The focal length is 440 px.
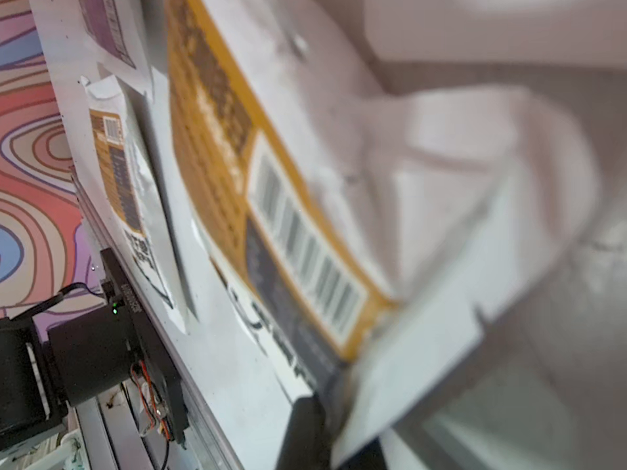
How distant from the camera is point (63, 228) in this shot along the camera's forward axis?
2.127 feet

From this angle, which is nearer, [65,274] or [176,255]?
[176,255]

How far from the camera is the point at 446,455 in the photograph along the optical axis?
0.306 ft

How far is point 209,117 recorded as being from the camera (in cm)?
8.8

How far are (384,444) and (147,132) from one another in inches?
6.04

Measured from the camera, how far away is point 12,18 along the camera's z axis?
1.704 ft

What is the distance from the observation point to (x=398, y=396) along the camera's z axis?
8.1 cm

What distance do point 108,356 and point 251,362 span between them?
26.9cm

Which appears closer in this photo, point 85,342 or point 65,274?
point 85,342

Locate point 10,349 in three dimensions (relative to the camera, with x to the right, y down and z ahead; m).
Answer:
(-0.226, 0.077, 0.363)

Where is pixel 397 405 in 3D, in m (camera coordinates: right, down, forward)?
(0.015, 0.027, 0.081)

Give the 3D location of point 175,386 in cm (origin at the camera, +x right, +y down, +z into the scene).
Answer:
(-9.5, 9.6, 33.3)

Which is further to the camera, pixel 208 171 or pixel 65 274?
pixel 65 274

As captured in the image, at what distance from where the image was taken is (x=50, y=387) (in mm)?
379

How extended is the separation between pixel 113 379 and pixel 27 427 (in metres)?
0.066

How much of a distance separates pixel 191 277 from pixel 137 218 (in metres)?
0.041

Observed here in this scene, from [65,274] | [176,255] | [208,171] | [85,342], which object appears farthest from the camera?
[65,274]

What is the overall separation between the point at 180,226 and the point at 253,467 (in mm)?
113

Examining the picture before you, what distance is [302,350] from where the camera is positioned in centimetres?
9.3

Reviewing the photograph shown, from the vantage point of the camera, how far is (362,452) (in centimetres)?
8.0

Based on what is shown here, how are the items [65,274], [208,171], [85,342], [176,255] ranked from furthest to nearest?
[65,274] > [85,342] > [176,255] > [208,171]

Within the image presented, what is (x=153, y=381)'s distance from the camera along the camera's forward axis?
0.365 metres

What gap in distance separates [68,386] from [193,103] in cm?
36.8
